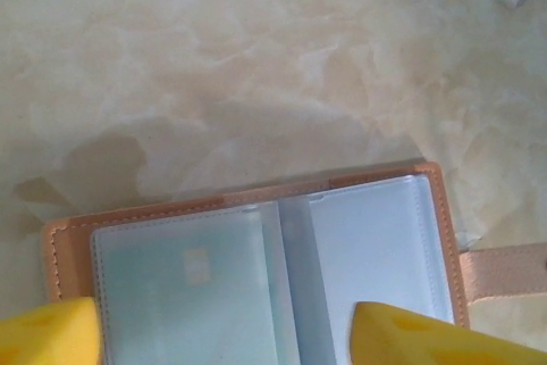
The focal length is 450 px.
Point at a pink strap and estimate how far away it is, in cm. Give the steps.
Location: (529, 267)
Edges: (523, 244), (529, 295)
Span in the image = sqrt((529 - 523)^2 + (295 - 244)^2) = 51 px
Physical span ≈ 2.2 cm
Distance from the camera = focal length * physical span / span in the image = 450 * 2.2 / 51 = 19.4 cm
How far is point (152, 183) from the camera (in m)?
0.15
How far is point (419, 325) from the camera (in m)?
0.08
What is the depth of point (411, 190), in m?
0.18
